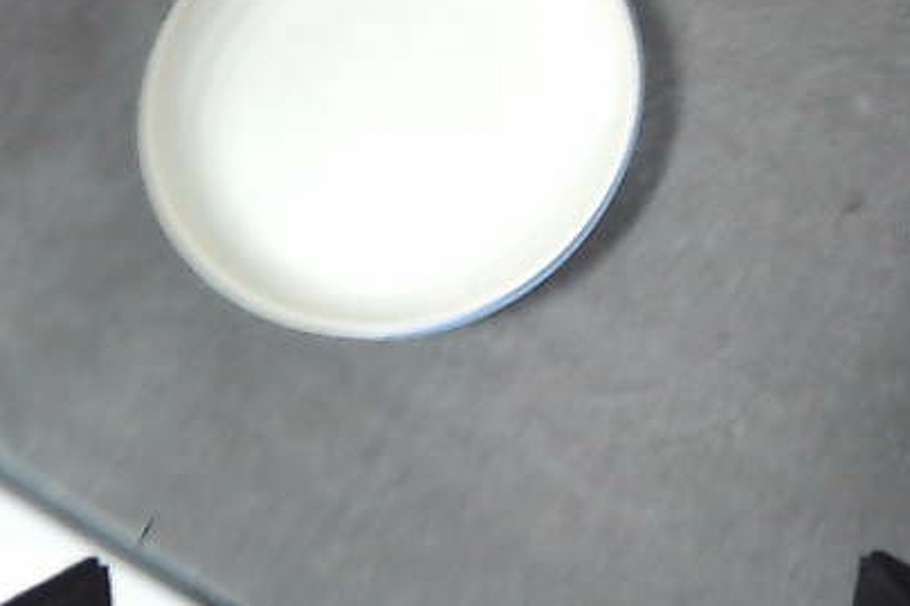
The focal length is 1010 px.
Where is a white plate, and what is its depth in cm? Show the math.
Location: (392, 90)
Edge pixels: (142, 105), (639, 105)
Apparent size = 639 - 142 = 497 px
Real size ≈ 21.2 cm
Distance = focal length * real size / apparent size = 1010 * 21.2 / 497 = 43.1 cm
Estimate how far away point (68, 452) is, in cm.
44.0
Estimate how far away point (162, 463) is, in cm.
42.9
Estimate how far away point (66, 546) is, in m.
0.433
